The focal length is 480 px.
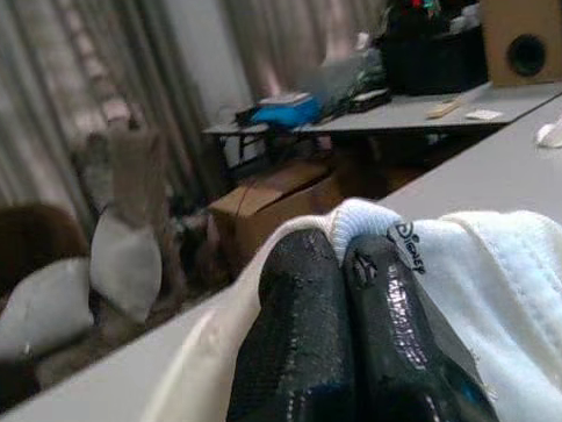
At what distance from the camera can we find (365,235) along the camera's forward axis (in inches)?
3.73

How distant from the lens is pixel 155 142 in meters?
1.220

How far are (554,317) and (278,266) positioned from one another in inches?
2.75

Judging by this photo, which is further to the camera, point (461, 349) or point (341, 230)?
point (341, 230)

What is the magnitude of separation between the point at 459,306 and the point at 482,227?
0.068 ft

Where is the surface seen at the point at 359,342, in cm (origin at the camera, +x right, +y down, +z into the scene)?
(1.1, 1.9, 6.6)

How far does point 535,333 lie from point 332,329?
6.6cm

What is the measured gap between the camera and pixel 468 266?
0.108m

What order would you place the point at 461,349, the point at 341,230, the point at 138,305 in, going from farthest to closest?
1. the point at 138,305
2. the point at 341,230
3. the point at 461,349

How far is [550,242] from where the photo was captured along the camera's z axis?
116 millimetres

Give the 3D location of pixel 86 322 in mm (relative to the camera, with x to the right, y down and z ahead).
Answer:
(-445, 257, 1098)

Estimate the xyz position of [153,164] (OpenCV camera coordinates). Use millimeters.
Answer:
(-324, -118, 1228)

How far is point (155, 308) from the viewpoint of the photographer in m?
1.201

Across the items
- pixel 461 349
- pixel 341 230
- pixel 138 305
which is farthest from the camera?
pixel 138 305

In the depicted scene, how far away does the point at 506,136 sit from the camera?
880 millimetres

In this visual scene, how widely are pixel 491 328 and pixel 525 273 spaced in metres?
0.015

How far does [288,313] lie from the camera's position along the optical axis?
0.067 metres

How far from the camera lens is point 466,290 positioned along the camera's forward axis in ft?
0.350

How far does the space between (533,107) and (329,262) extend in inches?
41.45

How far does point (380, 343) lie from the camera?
0.063m
